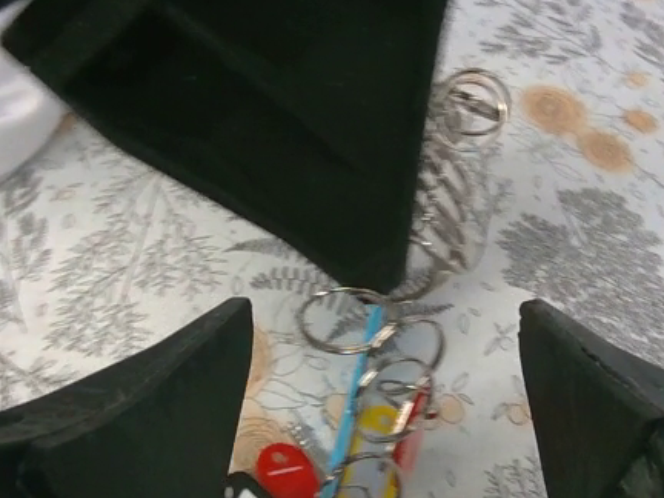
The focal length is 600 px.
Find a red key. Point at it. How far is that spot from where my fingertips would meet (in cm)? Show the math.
Where the fingertips would meet: at (383, 315), depth ~ 14.9 cm
Red key: at (283, 468), depth ~ 23.3 cm
Forward = object depth - fingertip depth = 23.3 - 14.9 = 8.4 cm
Right of the fingertips ~ -3.9 cm
Down from the fingertips ~ 7.0 cm
Straight-line distance = sqrt(forward**2 + right**2 + down**2) = sqrt(8.4**2 + (-3.9)**2 + 7.0**2) = 11.6 cm
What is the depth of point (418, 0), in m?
0.09
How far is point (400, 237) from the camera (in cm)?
12.4
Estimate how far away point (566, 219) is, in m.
0.32
